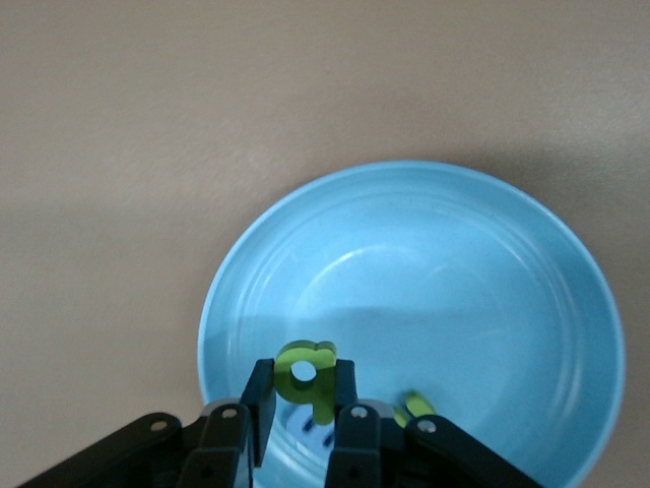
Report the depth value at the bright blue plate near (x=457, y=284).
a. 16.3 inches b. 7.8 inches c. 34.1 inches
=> b.
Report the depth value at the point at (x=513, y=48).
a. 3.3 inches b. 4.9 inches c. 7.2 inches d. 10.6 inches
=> c.
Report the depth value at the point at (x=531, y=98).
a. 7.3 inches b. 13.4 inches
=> a.
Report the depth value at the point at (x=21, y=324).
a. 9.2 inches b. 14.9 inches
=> a.
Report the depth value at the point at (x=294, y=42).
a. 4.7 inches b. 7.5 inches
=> b.
